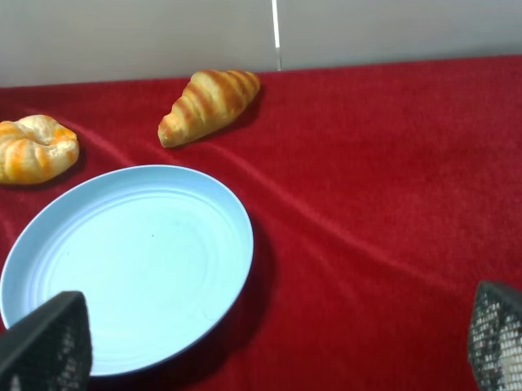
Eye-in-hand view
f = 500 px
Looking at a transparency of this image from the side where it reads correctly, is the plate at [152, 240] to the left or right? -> left
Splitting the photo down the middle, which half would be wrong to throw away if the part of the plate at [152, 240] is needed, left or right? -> left
